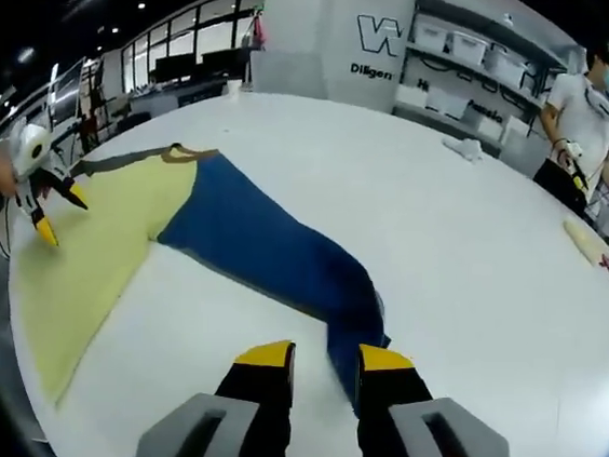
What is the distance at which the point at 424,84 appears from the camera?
1.778 m

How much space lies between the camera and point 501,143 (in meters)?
1.295

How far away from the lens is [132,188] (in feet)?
0.955

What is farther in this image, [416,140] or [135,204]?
[416,140]

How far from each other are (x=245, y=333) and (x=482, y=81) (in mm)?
2739

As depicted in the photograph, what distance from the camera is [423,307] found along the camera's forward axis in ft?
0.575

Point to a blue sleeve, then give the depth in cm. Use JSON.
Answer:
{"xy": [274, 251], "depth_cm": 21.4}

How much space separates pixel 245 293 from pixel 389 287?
0.126 meters

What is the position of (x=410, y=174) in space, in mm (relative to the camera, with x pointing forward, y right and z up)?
(374, 190, 100)

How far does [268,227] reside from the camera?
0.783 ft

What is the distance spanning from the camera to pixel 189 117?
2.055ft

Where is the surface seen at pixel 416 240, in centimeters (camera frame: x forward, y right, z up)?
(24.2, 12.9, -1.3)

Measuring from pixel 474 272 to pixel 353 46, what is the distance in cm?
262.7

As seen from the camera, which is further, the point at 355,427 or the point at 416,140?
the point at 416,140

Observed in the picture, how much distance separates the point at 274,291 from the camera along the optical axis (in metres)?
0.182

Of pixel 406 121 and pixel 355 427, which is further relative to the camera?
pixel 406 121

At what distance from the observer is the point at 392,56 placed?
1.759m

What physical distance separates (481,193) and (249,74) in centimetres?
269.4
